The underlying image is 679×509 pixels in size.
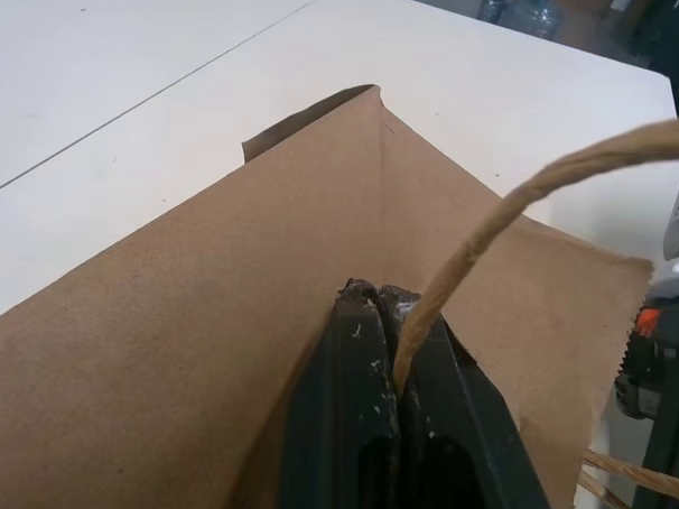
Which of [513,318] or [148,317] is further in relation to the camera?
[513,318]

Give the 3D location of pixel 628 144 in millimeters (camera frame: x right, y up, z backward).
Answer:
(37, 14, -56)

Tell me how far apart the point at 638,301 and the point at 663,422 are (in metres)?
0.034

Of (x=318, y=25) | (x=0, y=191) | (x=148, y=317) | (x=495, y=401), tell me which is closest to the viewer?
(x=495, y=401)

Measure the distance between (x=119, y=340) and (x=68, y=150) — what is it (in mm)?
244

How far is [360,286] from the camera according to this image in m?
0.085

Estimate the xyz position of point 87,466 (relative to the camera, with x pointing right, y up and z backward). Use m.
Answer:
(-0.039, -0.033, -0.067)

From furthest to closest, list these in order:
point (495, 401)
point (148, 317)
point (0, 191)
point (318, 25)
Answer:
point (318, 25) → point (0, 191) → point (148, 317) → point (495, 401)

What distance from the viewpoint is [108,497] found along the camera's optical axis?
0.215ft

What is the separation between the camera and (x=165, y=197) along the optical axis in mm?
255

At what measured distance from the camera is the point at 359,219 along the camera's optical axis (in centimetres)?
11.8

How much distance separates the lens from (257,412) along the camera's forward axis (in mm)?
80

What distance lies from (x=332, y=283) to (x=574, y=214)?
25.5 cm

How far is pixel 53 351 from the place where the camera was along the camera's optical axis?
76mm

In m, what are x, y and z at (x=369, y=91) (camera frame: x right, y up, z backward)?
(0.010, 0.057, -0.154)

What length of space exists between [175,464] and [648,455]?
0.413 feet

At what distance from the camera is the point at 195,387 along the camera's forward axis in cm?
7.8

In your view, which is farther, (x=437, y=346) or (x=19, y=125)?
(x=19, y=125)

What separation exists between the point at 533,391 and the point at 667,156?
0.067 m

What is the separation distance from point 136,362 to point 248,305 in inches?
0.94

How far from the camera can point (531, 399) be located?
4.05 inches

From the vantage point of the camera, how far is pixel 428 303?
70 mm

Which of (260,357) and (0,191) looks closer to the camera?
(260,357)
